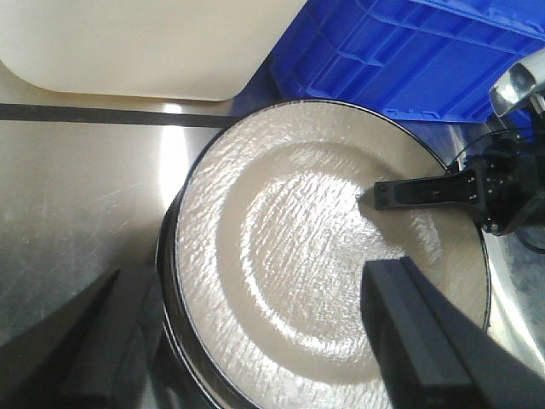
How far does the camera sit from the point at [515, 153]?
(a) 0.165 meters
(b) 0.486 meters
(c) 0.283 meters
(c)

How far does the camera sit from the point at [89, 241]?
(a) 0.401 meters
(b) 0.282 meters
(b)

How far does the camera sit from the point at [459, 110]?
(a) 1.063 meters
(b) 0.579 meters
(b)

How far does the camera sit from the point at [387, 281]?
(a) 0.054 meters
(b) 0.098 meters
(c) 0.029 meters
(b)

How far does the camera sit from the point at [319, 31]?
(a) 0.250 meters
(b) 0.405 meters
(b)

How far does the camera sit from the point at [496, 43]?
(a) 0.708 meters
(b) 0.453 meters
(b)

